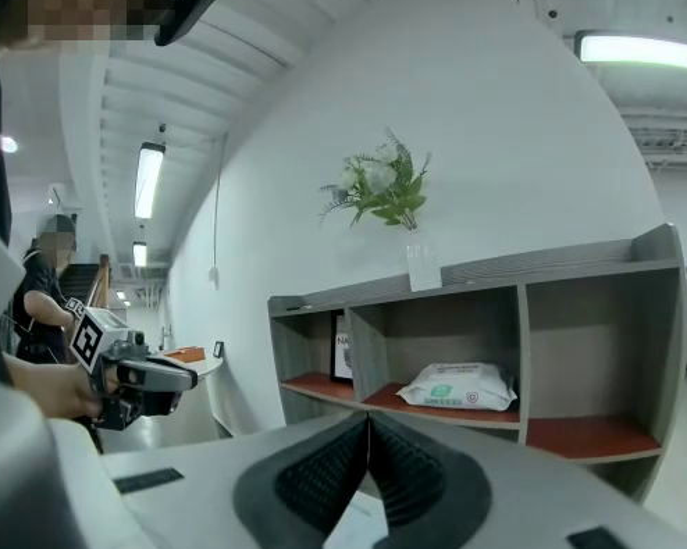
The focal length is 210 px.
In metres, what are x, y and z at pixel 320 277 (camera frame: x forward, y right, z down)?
(0.683, -0.074, 0.008)

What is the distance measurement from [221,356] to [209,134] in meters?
1.870

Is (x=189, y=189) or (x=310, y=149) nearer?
(x=310, y=149)

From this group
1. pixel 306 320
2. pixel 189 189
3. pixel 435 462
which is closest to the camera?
pixel 435 462

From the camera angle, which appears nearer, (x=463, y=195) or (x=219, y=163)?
(x=463, y=195)

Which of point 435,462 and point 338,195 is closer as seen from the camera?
point 435,462

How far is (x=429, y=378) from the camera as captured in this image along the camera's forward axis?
335 mm

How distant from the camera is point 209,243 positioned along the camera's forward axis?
1586 mm

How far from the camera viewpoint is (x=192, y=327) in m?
1.973

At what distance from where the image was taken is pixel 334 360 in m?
0.565

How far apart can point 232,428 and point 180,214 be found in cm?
283.9

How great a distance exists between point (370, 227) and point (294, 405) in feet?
1.959

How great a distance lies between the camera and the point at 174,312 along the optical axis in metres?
3.014

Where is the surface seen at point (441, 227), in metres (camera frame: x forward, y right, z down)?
(0.437, 0.214, -0.110)

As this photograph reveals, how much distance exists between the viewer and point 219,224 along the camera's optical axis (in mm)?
1446

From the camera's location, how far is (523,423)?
7.54 inches

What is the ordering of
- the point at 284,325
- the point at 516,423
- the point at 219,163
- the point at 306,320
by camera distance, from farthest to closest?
1. the point at 219,163
2. the point at 306,320
3. the point at 284,325
4. the point at 516,423

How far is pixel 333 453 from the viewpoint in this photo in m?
0.064

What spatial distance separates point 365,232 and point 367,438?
21.03 inches

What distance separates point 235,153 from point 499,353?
1.841m

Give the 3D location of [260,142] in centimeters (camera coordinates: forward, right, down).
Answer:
(111.2, -48.1, -76.3)

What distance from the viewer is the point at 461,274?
1.286ft

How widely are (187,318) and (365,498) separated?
104.13 inches
